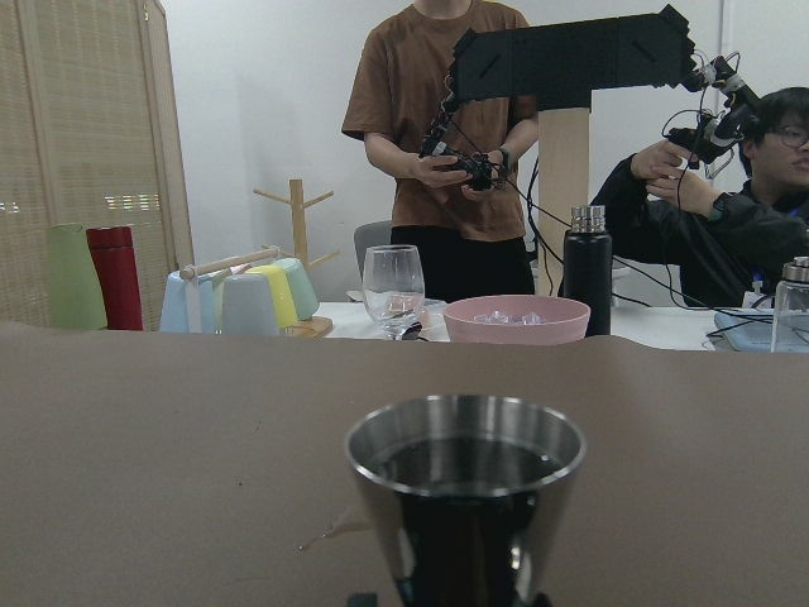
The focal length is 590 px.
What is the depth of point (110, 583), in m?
0.26
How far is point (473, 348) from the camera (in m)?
0.59
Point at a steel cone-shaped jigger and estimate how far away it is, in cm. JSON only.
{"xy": [464, 477], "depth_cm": 13.1}
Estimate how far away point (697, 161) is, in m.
1.16
